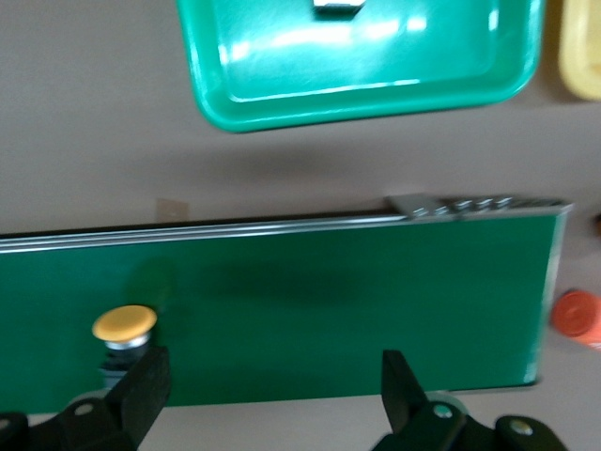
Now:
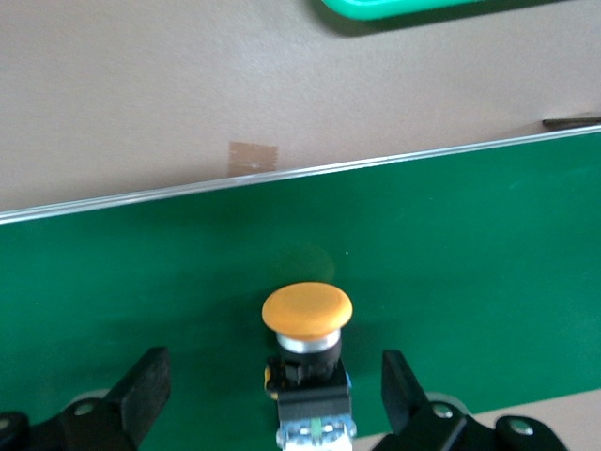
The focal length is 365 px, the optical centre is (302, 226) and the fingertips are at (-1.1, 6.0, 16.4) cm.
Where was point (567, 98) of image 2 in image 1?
[405, 182]
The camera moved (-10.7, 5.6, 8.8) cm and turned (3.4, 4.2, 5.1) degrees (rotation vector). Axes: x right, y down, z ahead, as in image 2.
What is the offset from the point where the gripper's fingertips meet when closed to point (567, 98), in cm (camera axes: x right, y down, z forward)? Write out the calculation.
In image 1: (405, 182)
Lens distortion: small
With the camera's turn undone = (405, 182) rotated by (-3.4, -4.2, -5.1) degrees = (373, 197)
Disparity in x = 373 − 567 = -194 px
Pixels from centre = 373 − 302 = 71 px
Depth = (focal length × move right − pixels from centre × move ahead) / disparity = (365 × (-10.7) − 71 × 8.8) / (-194) = (-3905.5 − 624.8) / (-194) = -4530.3 / (-194) = 23.4 cm
Right of the camera ≈ 17.2 cm
Down from the camera ≈ -8.4 cm
Offset = (right, down, depth) − fingertips = (17.2, -8.4, 23.4) − (-1.1, 6.0, 16.4) = (18.3, -14.4, 7.0) cm
Between the fingers? no
